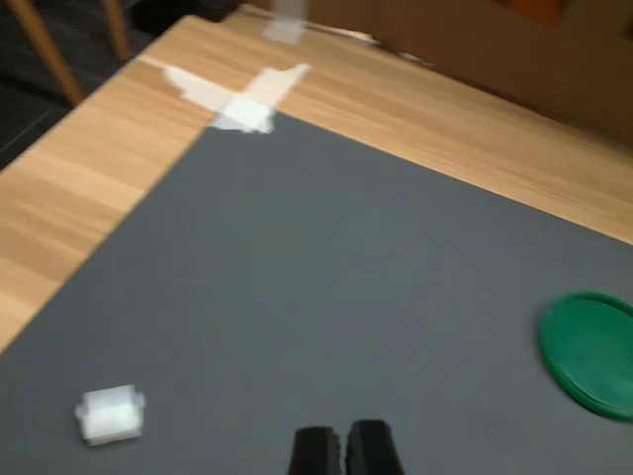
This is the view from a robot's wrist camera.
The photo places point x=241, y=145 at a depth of 465 millimeters.
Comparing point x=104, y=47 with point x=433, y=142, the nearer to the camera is point x=433, y=142.
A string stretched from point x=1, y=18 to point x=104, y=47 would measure 335 millimeters.
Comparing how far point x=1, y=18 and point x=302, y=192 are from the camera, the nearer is point x=302, y=192.
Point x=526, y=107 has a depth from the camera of 560 millimeters.
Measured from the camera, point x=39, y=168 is 417 millimeters away.
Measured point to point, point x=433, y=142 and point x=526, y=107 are 118 millimeters apart.
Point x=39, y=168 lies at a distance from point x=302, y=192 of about 182 millimeters.
